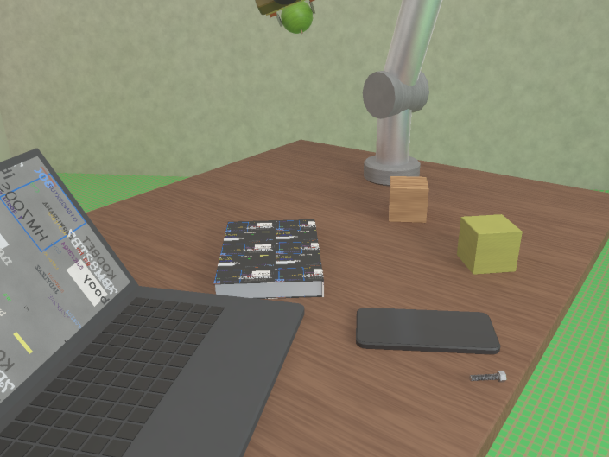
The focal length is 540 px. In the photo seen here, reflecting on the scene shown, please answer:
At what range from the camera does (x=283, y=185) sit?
1.05m

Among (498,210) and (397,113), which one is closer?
(498,210)

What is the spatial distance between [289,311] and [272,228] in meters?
0.21

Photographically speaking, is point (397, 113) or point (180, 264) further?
point (397, 113)

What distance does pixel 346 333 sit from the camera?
1.935 feet

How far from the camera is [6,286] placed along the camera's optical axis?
0.52 metres

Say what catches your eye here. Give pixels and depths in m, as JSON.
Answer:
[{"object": "bolt", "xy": [490, 377], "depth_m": 0.508}, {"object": "laptop", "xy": [98, 357], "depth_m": 0.536}, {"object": "book", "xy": [270, 260], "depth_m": 0.703}, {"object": "block", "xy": [489, 244], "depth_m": 0.691}]

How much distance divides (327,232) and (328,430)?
41.6cm

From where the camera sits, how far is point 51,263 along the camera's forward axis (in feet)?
1.88

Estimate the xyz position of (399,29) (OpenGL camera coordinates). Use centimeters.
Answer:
(16.3, 33.9, -93.2)

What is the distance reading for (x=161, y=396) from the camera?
1.577 feet

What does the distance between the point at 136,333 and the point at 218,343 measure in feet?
0.30

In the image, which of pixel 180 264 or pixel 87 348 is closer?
pixel 87 348

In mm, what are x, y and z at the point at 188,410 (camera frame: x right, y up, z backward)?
(-100, -158, -465)

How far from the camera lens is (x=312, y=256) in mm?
713

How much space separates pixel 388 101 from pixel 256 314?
0.53 m

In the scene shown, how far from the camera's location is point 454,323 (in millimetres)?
589

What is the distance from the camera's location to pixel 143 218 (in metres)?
0.91
